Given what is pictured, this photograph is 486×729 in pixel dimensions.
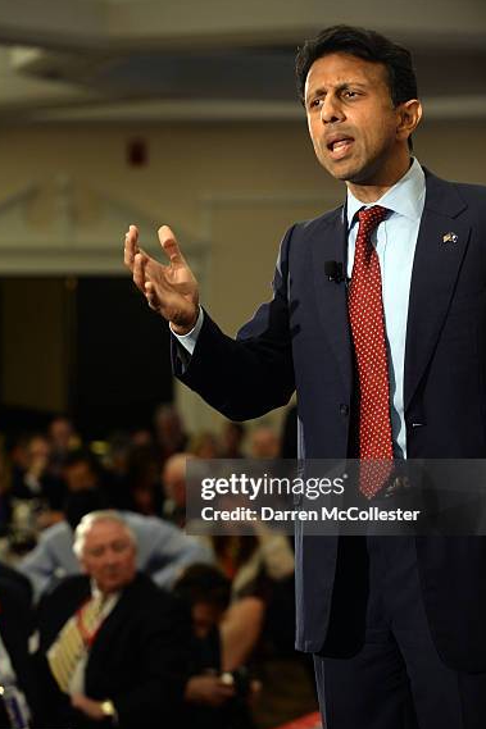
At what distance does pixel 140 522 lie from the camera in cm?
1252

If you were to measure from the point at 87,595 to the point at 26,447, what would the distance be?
41.5 ft

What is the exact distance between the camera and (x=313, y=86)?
393cm

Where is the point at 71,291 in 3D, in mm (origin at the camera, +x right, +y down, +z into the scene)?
(-2055, -874, 35160)

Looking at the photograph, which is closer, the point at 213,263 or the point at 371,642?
the point at 371,642

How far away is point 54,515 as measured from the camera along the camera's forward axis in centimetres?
1666

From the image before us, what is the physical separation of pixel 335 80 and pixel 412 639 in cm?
75

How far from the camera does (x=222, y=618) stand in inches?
425

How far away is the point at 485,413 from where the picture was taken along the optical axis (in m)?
3.77

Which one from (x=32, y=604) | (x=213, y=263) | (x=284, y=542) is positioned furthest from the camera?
(x=213, y=263)

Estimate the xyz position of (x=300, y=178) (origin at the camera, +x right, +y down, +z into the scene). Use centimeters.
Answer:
(53, -172, 2719)

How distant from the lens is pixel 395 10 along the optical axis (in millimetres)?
17735

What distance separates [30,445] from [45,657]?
41.6 feet

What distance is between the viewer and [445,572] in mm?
3732

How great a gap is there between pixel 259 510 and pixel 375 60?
0.62 m

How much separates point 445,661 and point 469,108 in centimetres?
2229

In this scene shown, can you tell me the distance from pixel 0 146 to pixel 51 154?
489mm

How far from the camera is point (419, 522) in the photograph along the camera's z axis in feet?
12.4

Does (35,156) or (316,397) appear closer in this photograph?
(316,397)

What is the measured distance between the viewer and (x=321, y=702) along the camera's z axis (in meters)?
3.89

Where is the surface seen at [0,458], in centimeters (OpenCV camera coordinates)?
(-145, 56, 1763)

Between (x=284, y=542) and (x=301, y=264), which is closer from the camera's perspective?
(x=301, y=264)

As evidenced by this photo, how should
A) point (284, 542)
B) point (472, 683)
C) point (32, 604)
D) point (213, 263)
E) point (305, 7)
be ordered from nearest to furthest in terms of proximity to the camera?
point (472, 683), point (32, 604), point (284, 542), point (305, 7), point (213, 263)
